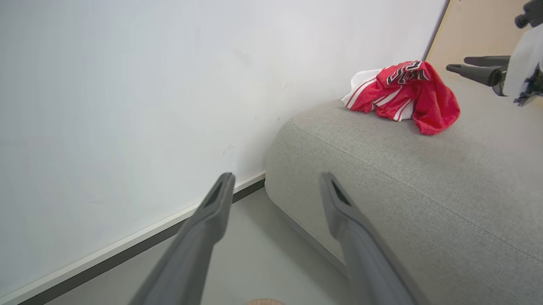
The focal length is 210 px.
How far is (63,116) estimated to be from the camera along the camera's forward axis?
30.2cm

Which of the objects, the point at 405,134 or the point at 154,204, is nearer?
the point at 405,134

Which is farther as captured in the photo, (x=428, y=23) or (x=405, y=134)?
(x=428, y=23)

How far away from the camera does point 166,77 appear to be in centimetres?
37.5

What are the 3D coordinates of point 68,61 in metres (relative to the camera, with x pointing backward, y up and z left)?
(-0.277, 0.143, 0.288)

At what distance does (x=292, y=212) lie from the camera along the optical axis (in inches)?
20.13

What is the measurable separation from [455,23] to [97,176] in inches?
61.22

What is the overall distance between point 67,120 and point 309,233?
20.26 inches

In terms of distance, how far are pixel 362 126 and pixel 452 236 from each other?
236 mm

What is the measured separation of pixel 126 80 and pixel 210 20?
0.186 metres

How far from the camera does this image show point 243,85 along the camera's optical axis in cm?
49.9

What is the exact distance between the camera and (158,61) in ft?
1.162

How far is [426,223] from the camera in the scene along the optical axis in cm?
29.8

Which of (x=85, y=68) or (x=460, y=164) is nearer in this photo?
(x=85, y=68)

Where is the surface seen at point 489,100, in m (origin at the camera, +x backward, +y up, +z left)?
(-0.542, 0.170, -0.603)

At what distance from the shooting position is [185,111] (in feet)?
1.417

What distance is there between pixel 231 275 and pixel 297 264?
6.69 inches

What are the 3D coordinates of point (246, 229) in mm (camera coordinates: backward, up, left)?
(-613, -201, 74)

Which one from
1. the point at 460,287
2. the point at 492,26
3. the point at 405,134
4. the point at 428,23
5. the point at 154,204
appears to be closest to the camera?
the point at 460,287

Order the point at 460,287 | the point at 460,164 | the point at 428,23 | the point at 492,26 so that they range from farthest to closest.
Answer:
the point at 428,23, the point at 492,26, the point at 460,164, the point at 460,287

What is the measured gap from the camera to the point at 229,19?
0.400m

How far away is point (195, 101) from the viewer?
1.431 feet

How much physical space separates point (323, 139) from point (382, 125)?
12.7 centimetres
